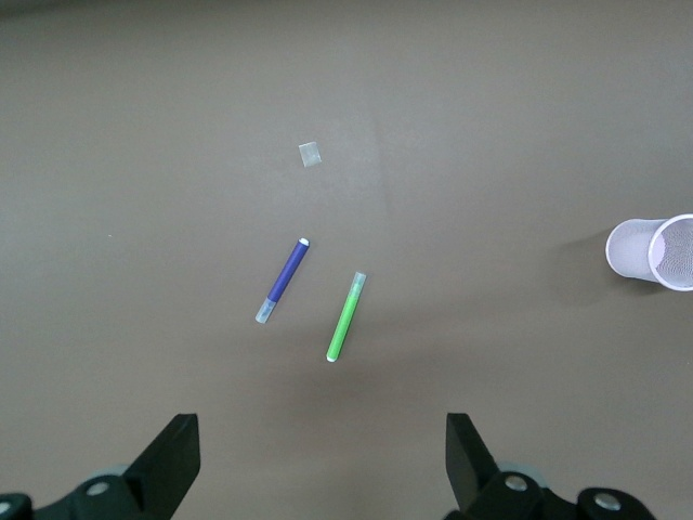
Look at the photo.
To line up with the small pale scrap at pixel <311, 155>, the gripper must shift left.
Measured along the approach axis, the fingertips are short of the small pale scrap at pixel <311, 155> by 413 mm.
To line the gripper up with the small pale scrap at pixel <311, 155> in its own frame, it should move 42 mm to the left and 173 mm up.
